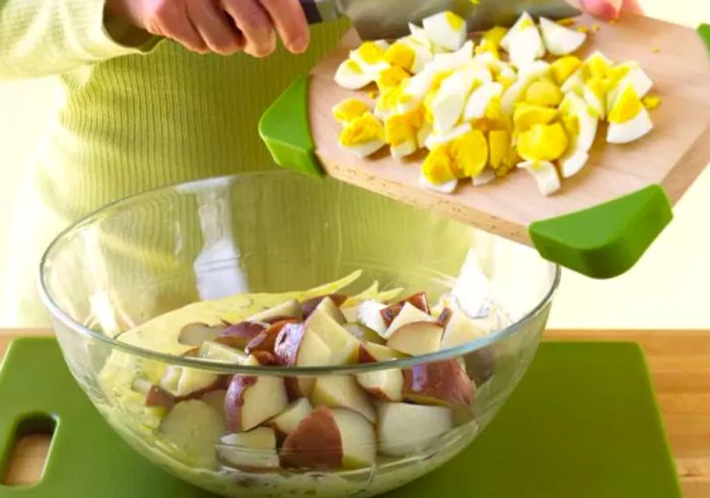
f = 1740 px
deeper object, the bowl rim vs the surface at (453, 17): surface at (453, 17)
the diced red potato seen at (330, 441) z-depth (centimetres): 83.2
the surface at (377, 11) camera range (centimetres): 97.6
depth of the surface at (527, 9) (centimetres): 98.0
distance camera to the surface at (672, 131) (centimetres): 89.3
